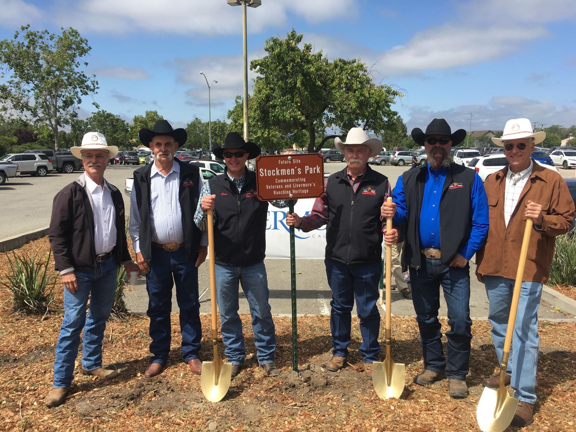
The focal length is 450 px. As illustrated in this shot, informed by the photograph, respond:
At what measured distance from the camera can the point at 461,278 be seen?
3.60m

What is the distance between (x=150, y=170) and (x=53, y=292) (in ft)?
8.79

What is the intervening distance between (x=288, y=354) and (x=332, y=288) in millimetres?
928

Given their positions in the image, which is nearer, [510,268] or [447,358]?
[510,268]

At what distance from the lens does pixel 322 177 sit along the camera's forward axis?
12.2ft

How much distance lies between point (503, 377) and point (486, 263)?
0.84 metres

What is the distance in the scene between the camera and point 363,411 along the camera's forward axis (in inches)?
135

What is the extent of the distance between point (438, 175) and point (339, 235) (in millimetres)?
961

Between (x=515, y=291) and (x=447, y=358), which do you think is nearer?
(x=515, y=291)

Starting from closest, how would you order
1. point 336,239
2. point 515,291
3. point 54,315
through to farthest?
1. point 515,291
2. point 336,239
3. point 54,315

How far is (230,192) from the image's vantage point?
3838 millimetres

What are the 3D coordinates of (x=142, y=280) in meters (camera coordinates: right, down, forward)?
(-2.17, 0.95, 6.63)

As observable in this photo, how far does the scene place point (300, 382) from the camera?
3.84m

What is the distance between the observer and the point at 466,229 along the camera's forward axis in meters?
3.52

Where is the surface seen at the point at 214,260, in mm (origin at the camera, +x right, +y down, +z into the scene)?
(-625, 375, 3785)

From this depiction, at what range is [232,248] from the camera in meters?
3.85

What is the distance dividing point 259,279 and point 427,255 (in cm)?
145

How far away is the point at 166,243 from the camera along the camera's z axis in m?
3.91

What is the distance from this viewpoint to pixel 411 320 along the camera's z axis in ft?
17.7

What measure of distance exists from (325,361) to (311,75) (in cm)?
1249

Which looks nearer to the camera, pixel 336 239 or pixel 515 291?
pixel 515 291

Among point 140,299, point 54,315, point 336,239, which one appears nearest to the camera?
point 336,239

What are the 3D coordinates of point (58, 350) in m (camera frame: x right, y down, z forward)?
(-1.87, 1.09, 3.63)
